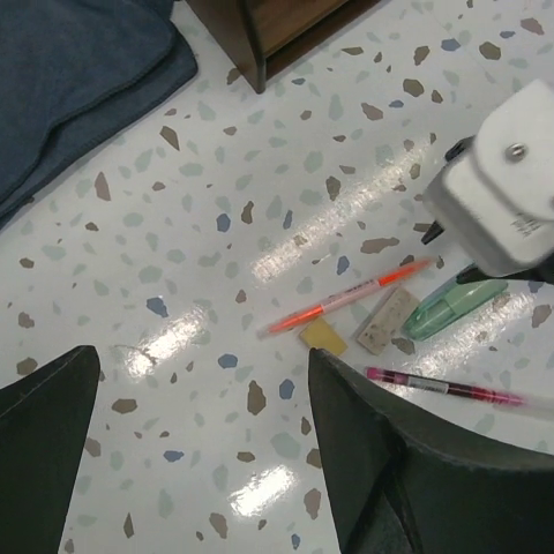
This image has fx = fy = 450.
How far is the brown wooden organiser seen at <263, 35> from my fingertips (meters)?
Around 0.296 meters.
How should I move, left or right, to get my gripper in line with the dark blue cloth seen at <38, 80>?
Left.
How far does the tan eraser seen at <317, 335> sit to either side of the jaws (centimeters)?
8.0 centimeters to the right.
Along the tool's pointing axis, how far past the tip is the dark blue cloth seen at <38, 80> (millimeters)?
Around 322 millimeters.
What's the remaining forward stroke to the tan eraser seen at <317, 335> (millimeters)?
Around 119 millimeters.
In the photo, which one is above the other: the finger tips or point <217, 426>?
The finger tips.
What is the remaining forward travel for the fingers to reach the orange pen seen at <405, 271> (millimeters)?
Around 163 millimeters.
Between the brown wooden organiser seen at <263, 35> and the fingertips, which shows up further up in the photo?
The brown wooden organiser seen at <263, 35>.
